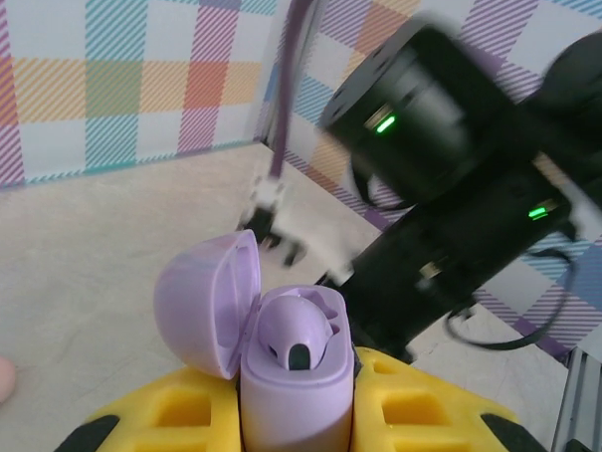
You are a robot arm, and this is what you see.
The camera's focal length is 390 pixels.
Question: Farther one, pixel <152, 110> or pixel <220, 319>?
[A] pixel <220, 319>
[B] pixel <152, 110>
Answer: B

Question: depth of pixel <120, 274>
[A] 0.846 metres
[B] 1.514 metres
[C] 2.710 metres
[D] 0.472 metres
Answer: D

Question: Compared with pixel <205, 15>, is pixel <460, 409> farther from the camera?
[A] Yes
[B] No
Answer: B

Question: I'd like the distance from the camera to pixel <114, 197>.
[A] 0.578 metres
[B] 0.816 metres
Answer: A

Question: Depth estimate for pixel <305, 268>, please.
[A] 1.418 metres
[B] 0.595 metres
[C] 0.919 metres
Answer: B

